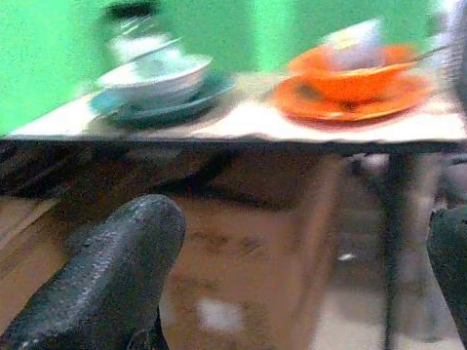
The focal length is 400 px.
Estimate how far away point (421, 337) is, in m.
0.961
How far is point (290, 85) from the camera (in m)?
0.633
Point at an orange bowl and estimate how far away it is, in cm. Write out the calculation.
Position in the image: (363, 85)
Opposite edges: (297, 74), (400, 73)
Size in the image = √((400 - 297)² + (74 - 73)²) = 103 px
Real size ≈ 13.5 cm
Distance = focal length · real size / size in the image = 400 · 13.5 / 103 = 52.4 cm
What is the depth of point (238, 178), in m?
0.786
